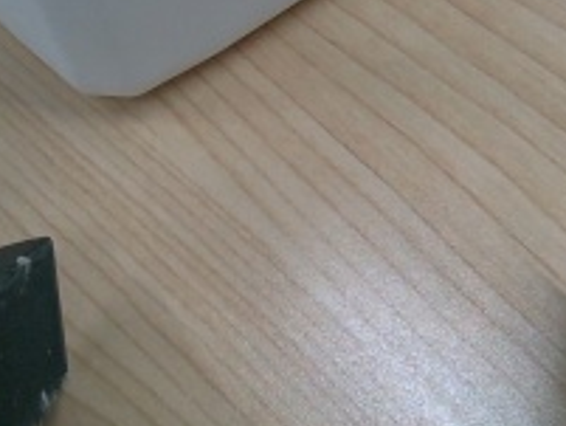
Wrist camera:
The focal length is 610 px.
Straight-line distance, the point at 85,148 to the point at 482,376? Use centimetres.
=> 8.4 cm
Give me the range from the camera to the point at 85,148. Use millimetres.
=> 119 mm
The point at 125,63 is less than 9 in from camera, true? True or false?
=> true
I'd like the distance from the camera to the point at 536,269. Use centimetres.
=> 10.6 cm
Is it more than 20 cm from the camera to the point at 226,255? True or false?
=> false
